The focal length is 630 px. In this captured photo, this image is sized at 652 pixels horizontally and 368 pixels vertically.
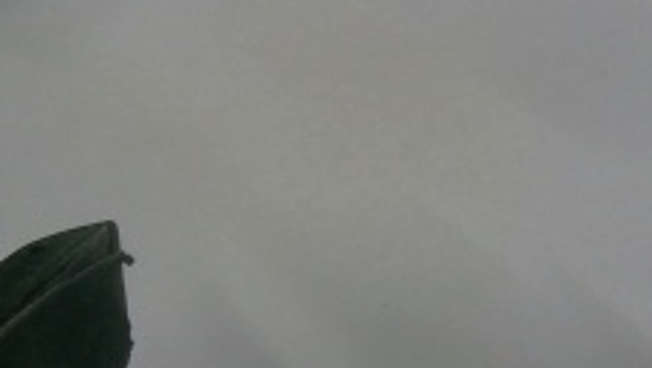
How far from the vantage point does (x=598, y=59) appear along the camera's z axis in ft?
0.771

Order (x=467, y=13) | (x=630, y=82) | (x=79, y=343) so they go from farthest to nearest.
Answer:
1. (x=467, y=13)
2. (x=630, y=82)
3. (x=79, y=343)

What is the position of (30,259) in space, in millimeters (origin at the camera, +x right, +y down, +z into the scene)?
(-36, 9, 79)

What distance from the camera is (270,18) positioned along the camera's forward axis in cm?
26.5

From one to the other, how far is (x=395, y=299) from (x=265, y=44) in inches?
5.04

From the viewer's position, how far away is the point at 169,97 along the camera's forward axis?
0.231 m

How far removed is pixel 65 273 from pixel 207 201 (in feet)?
0.394

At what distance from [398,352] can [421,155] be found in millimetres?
72

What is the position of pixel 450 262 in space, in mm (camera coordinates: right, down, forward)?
(35, 22, 174)

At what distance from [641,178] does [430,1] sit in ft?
0.399

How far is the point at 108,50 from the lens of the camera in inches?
9.97

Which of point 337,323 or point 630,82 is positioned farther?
point 630,82

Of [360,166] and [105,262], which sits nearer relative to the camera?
[105,262]

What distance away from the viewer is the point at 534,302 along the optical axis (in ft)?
0.534

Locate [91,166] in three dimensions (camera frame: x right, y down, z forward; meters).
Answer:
(-0.075, -0.005, 0.209)

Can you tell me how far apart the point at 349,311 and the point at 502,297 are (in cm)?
4.1

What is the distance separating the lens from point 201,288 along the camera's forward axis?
0.566 feet

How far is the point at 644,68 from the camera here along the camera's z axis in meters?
0.231

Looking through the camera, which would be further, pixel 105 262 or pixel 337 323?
pixel 337 323

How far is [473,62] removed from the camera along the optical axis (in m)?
0.238

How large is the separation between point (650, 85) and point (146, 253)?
18.3cm

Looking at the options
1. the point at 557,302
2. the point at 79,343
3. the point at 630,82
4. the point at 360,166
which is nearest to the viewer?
the point at 79,343

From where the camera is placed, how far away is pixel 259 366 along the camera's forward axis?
0.155m
